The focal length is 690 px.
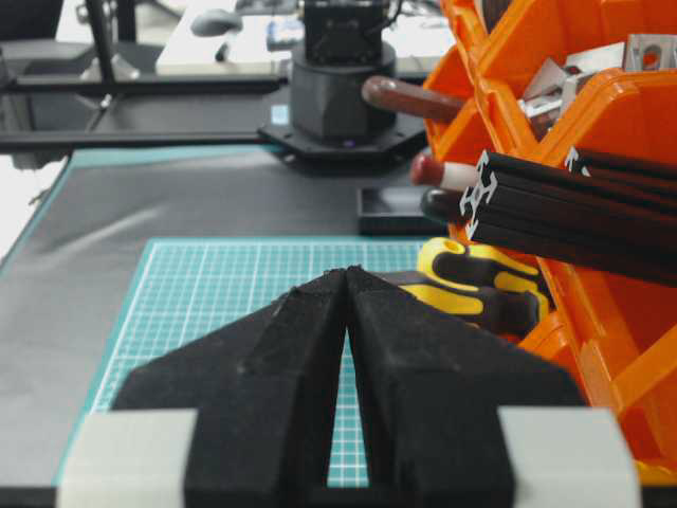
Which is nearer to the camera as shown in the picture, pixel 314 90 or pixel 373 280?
pixel 373 280

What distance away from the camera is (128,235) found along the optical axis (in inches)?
23.72

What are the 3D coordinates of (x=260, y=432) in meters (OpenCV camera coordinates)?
(-0.008, 0.019, 0.076)

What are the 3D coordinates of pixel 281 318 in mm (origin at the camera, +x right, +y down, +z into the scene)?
(-8, 8, 108)

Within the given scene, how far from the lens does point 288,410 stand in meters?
0.078

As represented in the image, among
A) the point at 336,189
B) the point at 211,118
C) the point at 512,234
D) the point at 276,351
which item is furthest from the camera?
the point at 211,118

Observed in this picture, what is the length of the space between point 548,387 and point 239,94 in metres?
0.789

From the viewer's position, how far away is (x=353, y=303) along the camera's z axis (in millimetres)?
133

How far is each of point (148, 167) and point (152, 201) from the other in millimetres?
62

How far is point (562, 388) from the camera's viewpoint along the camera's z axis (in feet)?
0.273

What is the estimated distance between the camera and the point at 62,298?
0.540 meters

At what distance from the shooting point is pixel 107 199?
64.8cm

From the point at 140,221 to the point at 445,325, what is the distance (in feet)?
1.793

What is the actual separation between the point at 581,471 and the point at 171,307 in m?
0.478

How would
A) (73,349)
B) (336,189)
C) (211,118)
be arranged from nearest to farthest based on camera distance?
(73,349) < (336,189) < (211,118)

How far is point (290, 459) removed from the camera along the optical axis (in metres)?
0.075

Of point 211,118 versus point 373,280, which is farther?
point 211,118

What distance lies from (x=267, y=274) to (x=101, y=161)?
266 mm

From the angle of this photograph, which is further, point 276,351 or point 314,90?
point 314,90

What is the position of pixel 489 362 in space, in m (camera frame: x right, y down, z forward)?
(0.021, 0.013, 0.092)

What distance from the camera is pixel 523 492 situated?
69 mm

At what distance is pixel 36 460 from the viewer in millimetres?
421
